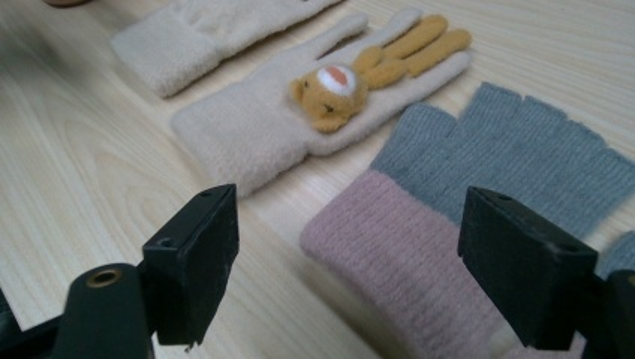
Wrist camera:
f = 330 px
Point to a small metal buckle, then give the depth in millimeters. not visible
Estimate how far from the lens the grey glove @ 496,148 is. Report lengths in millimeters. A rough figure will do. 170 millimetres
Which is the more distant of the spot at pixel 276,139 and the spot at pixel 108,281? the spot at pixel 276,139
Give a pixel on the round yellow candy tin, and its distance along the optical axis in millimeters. not in the image
